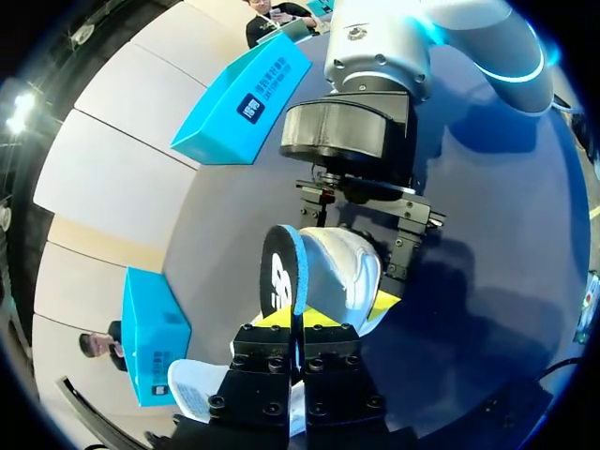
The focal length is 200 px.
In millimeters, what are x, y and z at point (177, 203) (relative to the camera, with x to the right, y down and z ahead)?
(-1110, -237, 1575)

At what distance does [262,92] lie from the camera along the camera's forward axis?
357mm

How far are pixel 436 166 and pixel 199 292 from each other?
49.4 centimetres

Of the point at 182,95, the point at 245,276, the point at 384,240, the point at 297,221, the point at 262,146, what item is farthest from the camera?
the point at 182,95

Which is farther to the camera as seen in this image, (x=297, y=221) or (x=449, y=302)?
(x=297, y=221)

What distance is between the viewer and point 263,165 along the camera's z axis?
37.9 cm

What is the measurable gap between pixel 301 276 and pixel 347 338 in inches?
1.56

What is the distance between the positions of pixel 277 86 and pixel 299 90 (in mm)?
58

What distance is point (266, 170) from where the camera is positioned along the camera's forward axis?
0.369m

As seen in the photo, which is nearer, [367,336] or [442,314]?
[442,314]

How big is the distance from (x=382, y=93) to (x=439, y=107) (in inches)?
8.05

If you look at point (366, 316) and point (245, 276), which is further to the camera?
point (245, 276)

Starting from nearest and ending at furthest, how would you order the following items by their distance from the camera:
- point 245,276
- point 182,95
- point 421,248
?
1. point 421,248
2. point 245,276
3. point 182,95

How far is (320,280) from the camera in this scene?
111 millimetres

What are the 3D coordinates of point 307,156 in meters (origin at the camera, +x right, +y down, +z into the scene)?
(0.005, -0.038, 0.099)

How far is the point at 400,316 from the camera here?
0.174m

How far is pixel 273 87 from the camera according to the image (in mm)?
371

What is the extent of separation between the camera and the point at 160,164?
53.11 inches

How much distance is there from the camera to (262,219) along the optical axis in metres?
0.335

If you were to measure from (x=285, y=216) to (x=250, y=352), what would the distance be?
245 millimetres

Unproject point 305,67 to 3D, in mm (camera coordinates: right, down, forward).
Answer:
(19, -447, 410)

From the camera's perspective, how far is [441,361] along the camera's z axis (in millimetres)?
129

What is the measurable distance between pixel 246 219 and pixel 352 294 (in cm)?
28.5
